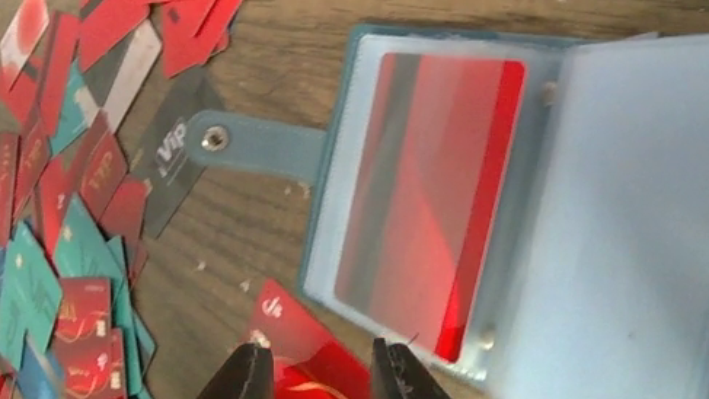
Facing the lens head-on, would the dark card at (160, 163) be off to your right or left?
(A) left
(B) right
B
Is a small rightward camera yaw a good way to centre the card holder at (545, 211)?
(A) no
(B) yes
B
